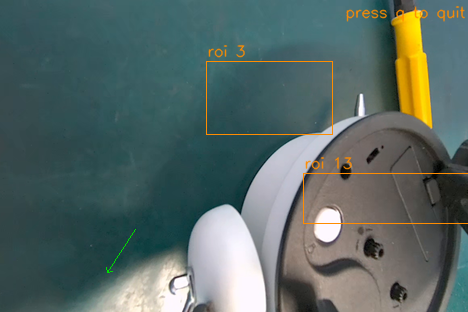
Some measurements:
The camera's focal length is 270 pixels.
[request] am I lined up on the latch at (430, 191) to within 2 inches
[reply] No
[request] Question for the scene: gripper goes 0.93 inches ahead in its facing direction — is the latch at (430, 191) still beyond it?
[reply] Yes
